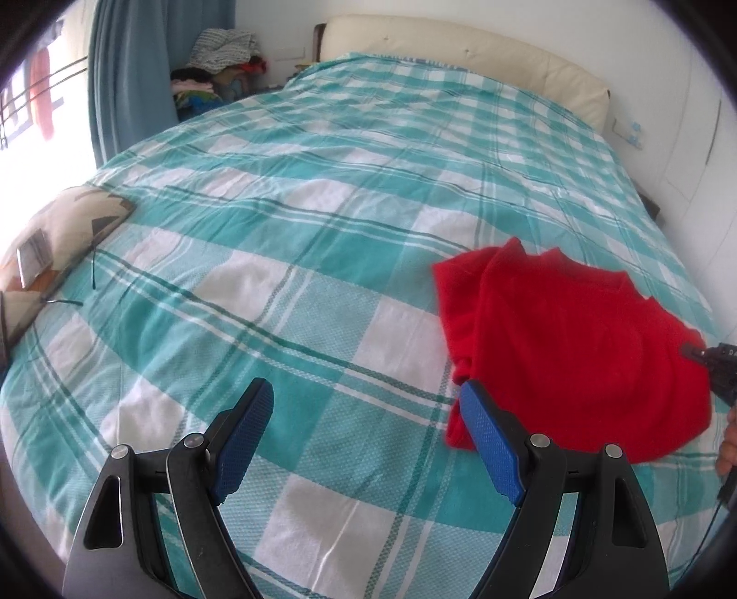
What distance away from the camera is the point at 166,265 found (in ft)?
0.920

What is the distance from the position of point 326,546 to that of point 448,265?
0.267 metres

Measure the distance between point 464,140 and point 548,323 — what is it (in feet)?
2.202

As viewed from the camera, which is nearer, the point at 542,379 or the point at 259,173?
the point at 542,379

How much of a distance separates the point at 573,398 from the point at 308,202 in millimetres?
375

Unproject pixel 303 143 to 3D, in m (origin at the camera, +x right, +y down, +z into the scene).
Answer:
(-0.128, -0.341, 0.521)

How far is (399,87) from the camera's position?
0.998 meters

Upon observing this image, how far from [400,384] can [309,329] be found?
0.297 feet

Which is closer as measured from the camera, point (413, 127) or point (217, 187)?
point (217, 187)

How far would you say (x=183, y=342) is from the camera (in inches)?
8.70

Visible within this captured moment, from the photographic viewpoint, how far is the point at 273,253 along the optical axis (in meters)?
0.297

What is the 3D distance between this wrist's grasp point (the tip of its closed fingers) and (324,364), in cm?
10.1

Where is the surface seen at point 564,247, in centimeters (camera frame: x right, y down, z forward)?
(29.3, -8.5, 33.5)

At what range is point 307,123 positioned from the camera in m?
0.633

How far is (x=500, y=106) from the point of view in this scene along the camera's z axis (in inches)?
36.27

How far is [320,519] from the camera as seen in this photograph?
145mm

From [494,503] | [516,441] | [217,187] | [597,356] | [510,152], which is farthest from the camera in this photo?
[510,152]

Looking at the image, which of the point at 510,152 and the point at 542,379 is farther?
the point at 510,152

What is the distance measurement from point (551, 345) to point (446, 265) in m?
0.131

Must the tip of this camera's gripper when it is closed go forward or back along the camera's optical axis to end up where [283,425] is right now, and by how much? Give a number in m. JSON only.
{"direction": "forward", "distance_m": 0.057}

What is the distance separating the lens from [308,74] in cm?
115.8

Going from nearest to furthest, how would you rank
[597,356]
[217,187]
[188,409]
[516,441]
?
1. [516,441]
2. [188,409]
3. [597,356]
4. [217,187]

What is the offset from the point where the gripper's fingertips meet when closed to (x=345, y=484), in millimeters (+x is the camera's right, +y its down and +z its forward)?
(-12, 86, 33)

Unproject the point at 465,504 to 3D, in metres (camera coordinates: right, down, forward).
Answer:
(0.071, 0.141, 0.156)

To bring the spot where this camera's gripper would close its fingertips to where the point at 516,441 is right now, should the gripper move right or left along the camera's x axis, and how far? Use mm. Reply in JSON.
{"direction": "right", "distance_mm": 47}

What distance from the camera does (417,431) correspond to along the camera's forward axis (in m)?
0.194

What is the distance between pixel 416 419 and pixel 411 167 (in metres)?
0.421
